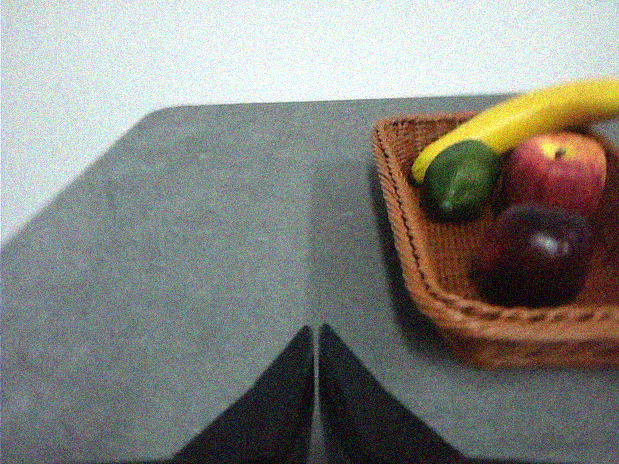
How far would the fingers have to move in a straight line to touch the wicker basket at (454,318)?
10.5 centimetres
